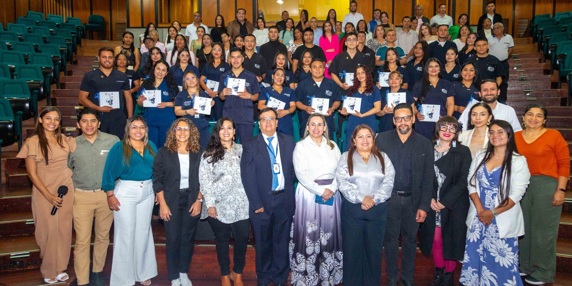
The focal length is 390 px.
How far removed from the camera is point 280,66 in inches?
246

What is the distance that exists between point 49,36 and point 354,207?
9.57m

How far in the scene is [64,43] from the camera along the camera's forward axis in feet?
32.9

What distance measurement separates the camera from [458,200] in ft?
12.8

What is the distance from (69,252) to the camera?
4145 millimetres

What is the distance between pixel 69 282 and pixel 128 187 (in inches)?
48.1

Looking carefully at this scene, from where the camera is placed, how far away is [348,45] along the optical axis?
263 inches

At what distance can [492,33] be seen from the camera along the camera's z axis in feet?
27.1

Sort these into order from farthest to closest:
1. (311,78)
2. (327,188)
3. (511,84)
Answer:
(511,84) → (311,78) → (327,188)

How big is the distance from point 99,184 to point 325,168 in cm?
233

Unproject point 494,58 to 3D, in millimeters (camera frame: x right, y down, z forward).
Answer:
(3441, -1400, 6428)

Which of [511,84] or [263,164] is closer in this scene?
[263,164]

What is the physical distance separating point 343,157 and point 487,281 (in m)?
1.81

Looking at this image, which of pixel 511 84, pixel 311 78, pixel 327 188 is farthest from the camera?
pixel 511 84

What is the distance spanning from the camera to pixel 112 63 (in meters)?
5.72

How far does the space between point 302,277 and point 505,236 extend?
6.55ft

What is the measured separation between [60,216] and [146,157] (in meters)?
1.08

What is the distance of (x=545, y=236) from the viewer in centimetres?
392

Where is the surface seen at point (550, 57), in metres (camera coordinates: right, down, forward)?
(5.74, -1.86, 8.43)

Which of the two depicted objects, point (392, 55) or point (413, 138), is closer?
point (413, 138)

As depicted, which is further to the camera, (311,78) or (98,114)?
(311,78)

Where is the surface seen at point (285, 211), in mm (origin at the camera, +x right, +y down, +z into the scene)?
(-6, 703, 3991)

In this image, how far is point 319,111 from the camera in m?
5.37
